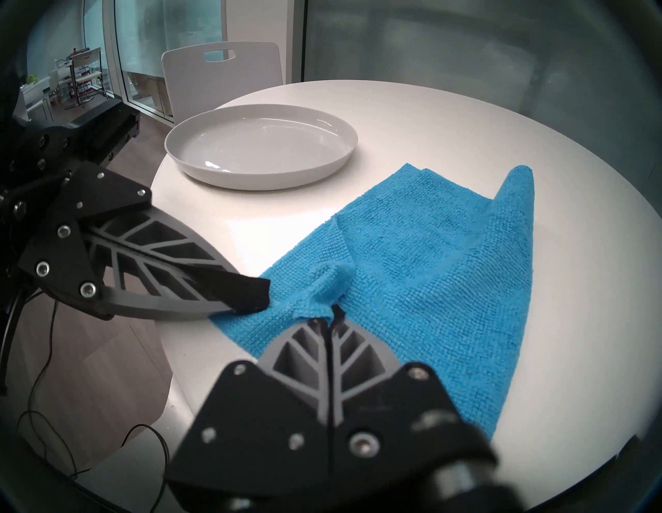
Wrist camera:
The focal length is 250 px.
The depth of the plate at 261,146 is 25.4 cm.
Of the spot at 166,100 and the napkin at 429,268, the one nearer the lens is the napkin at 429,268.
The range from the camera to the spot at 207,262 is 10.8 cm.
